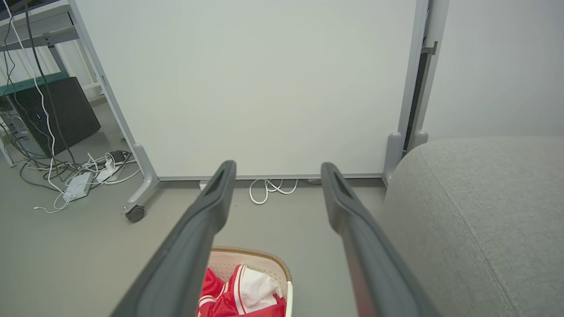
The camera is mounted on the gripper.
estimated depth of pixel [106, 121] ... 2.173 meters
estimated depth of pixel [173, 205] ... 0.877 meters
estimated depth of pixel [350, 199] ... 0.082 meters
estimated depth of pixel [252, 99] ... 0.701 meters
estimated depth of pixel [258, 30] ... 0.595 meters
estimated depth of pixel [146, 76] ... 0.706 meters
